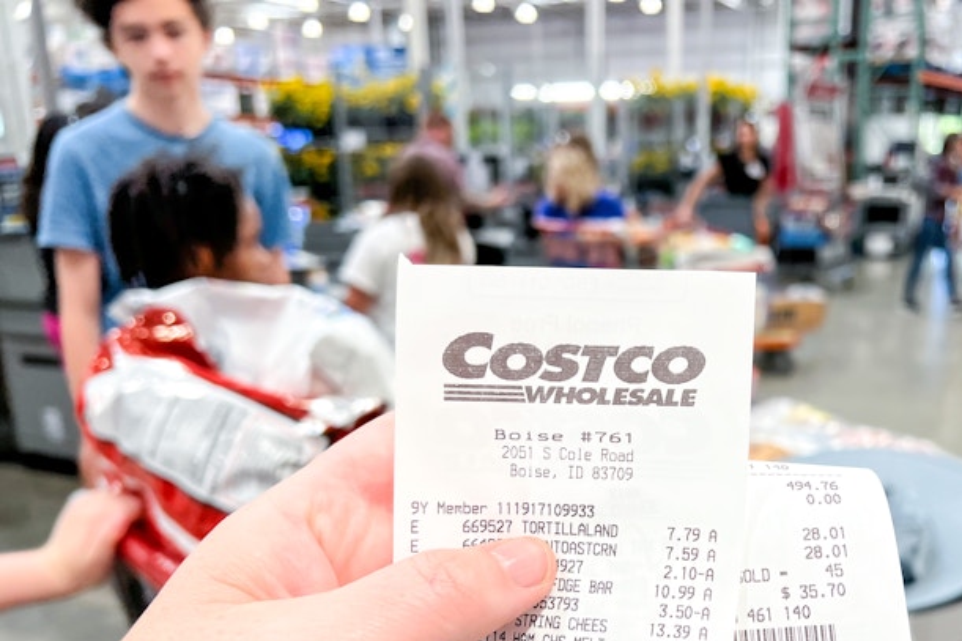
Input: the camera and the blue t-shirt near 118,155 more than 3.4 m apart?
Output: Nope.
